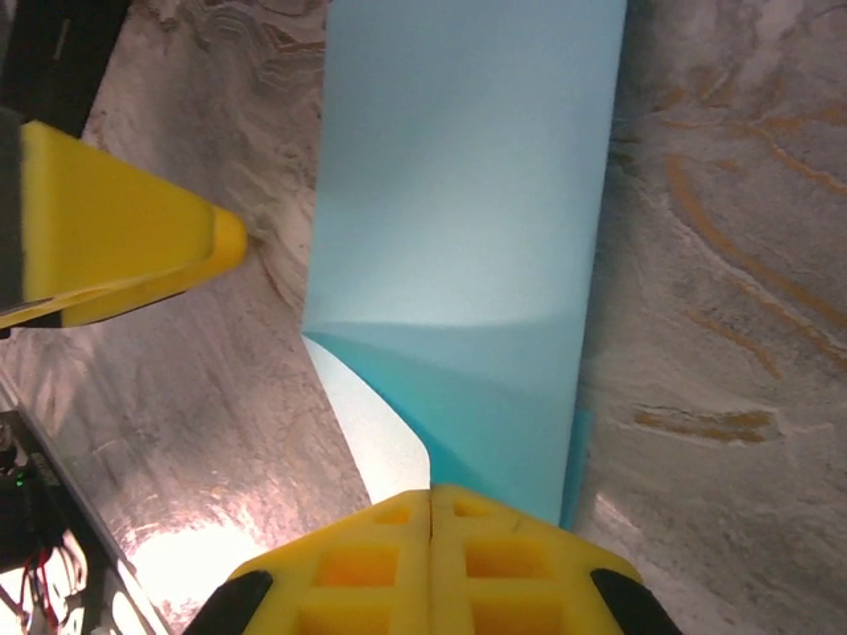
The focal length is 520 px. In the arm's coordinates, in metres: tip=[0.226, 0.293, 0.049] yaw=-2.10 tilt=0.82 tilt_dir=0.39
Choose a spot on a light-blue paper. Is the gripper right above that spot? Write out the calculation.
Light-blue paper: at (469, 106)
Spot straight below the gripper: (521, 474)
Error right in the image ~ -0.011 m
Error up in the image ~ 0.088 m
Image right, in the arm's axes = (cos(yaw), sin(yaw)) = (cos(-2.10), sin(-2.10)) = (-0.505, -0.863)
Image up, in the arm's axes = (-sin(yaw), cos(yaw)) = (0.863, -0.505)
Move = error right * image right + error up * image up = -0.011 * (-0.505, -0.863) + 0.088 * (0.863, -0.505) = (0.081, -0.035) m
Goal = tip + move = (0.226, 0.293) + (0.081, -0.035) = (0.307, 0.258) m
Length of the move = sqrt(0.081**2 + (-0.035)**2) = 0.088 m
Lined up (within 0.02 m)? 0.088 >= 0.02, so no
